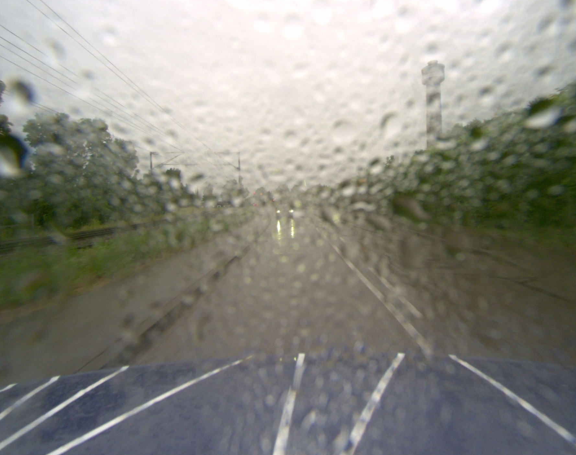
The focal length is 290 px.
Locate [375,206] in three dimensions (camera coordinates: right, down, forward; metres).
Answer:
(8.39, -2.06, 27.35)

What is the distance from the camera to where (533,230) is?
846 centimetres

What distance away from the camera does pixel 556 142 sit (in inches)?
292

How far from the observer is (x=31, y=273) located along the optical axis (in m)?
4.65

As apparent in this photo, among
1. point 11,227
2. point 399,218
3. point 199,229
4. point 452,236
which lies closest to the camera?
point 199,229

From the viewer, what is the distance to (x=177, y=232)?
9918mm

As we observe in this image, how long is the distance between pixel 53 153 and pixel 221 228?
1601 cm

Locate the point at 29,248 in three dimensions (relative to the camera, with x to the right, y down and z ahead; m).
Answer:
(-10.29, 0.80, 12.41)

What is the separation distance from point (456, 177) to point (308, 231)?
8.24 m

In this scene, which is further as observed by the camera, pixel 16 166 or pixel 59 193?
pixel 59 193

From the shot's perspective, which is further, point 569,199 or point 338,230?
point 338,230

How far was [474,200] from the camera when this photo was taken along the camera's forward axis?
37.5ft

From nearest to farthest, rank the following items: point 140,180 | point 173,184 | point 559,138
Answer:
point 559,138 < point 140,180 < point 173,184

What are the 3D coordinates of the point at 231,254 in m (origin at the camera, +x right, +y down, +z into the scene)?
(-1.74, 0.80, 9.42)

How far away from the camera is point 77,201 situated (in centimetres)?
2129

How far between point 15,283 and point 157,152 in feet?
99.6

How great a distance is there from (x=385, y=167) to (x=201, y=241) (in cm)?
1627

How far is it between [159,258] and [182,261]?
0.57 meters

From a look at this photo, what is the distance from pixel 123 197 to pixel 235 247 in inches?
1025

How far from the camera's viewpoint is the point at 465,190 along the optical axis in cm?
1179

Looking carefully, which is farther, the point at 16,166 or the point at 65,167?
the point at 65,167

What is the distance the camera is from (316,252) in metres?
9.99

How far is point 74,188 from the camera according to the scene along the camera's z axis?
21.6 meters
